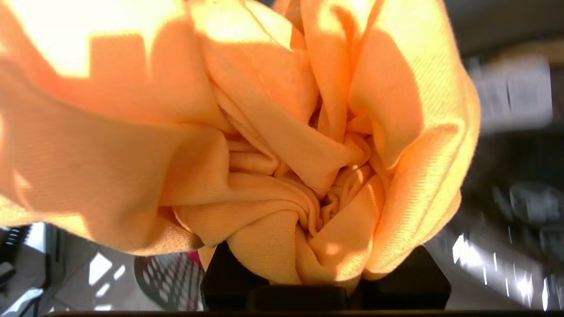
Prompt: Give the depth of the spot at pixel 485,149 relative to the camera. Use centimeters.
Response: 29.4 cm.

